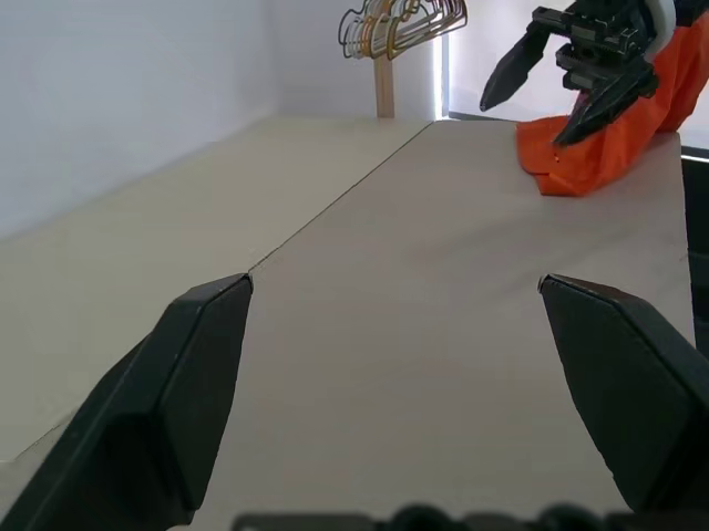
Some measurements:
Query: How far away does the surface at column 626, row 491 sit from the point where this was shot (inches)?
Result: I'd say 3 in.
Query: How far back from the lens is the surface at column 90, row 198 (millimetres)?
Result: The depth is 675 mm.
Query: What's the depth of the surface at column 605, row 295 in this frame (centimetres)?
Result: It's about 8 cm away.
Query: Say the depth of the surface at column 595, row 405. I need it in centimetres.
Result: 8 cm.
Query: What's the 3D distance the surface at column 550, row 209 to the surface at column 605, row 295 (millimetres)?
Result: Looks like 448 mm.
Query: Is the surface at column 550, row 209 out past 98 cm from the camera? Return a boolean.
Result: False
